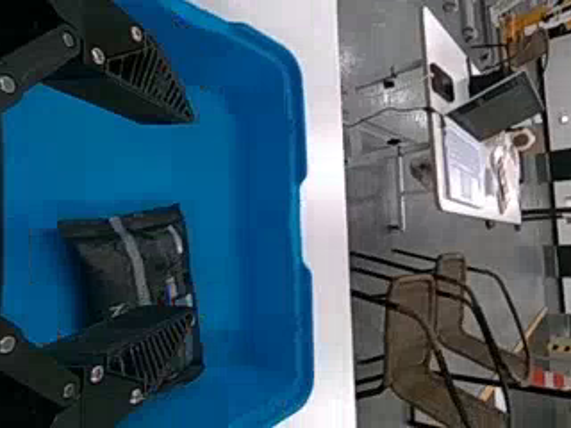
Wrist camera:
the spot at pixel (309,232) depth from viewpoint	1.6 ft
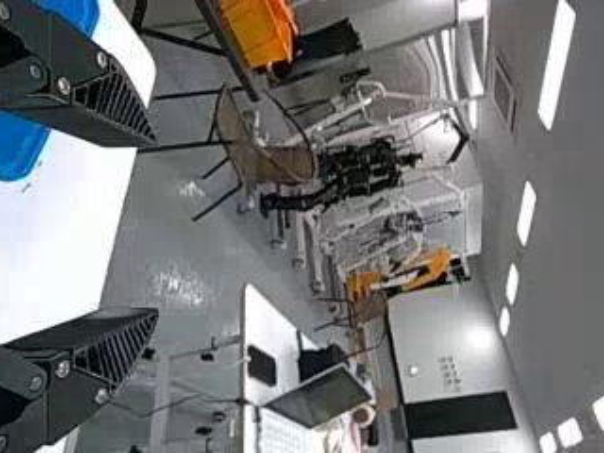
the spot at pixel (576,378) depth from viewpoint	15.8 ft
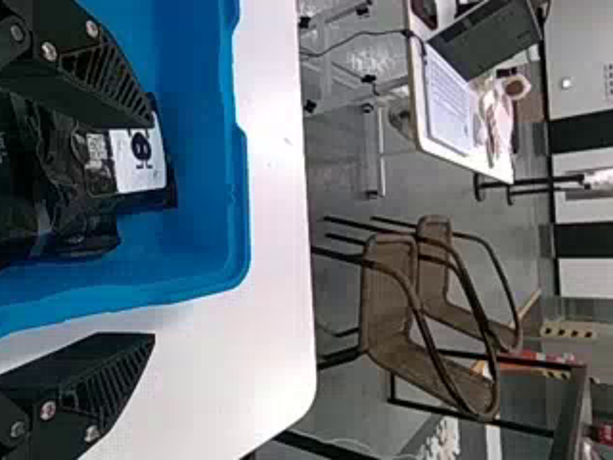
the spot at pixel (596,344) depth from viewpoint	19.3 ft
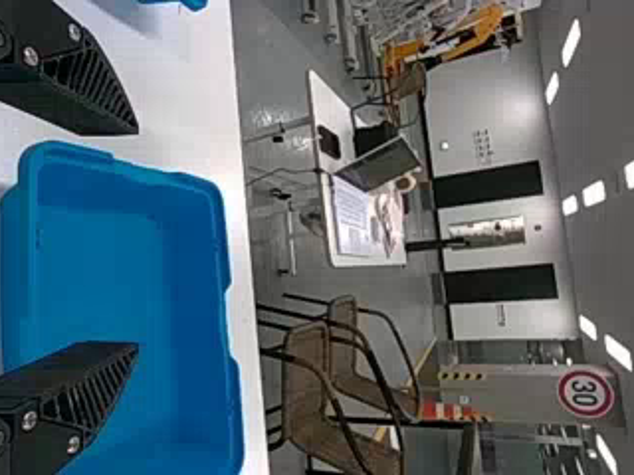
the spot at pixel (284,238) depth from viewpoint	8.3 ft
